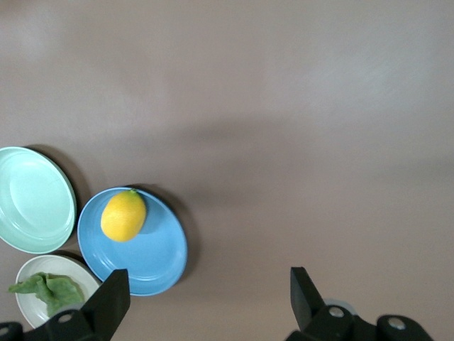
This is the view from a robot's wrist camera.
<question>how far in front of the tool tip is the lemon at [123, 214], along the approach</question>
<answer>About 252mm.</answer>
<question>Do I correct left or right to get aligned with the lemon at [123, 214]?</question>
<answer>Should be left.</answer>
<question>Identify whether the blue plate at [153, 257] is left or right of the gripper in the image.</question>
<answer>Looks like left.</answer>
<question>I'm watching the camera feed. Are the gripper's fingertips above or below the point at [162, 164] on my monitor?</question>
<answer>In the photo, the gripper's fingertips are below the point at [162, 164].</answer>
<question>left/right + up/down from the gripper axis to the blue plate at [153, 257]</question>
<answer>Move the gripper 118mm left and 127mm down.</answer>
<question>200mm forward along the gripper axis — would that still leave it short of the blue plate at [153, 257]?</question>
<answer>Yes</answer>
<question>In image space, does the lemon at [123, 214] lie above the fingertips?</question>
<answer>Yes.</answer>
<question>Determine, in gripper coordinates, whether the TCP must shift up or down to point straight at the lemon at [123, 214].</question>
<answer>It's down in the gripper's frame.</answer>
